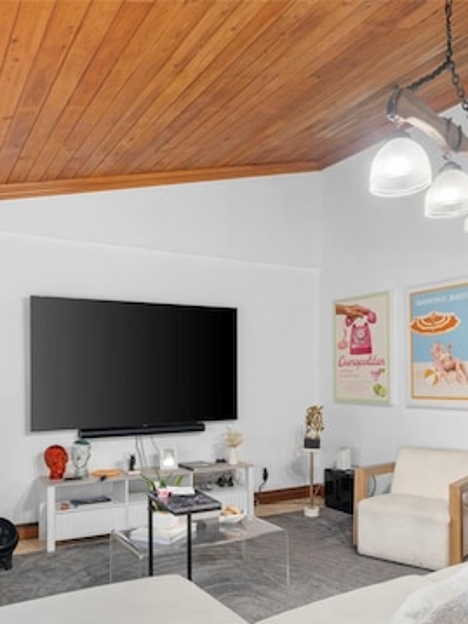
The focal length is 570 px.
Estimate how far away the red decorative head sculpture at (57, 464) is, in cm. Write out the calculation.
Edge pixels: (56, 444), (56, 480)
Physical size ~ 26.3 cm
Size in pixels = 480 - 444 = 36 px
Depth = focal length * physical size / size in pixels = 570 * 26.3 / 36 = 416.4 cm
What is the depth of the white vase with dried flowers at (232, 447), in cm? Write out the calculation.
Edge pixels: (235, 430), (227, 463)
Physical size ~ 30.0 cm
Size in pixels = sqrt((235 - 227)**2 + (463 - 430)**2) = 34 px
Depth = focal length * physical size / size in pixels = 570 * 30.0 / 34 = 502.9 cm
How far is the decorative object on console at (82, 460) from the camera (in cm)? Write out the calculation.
Edge pixels: (82, 439), (78, 477)
Physical size ~ 29.3 cm
Size in pixels = sqrt((82 - 78)**2 + (477 - 439)**2) = 38 px
Depth = focal length * physical size / size in pixels = 570 * 29.3 / 38 = 439.5 cm
